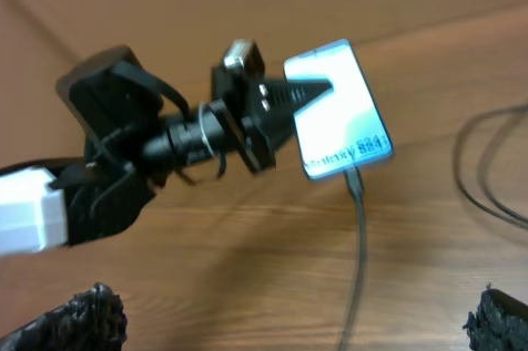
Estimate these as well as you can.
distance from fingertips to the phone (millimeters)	221
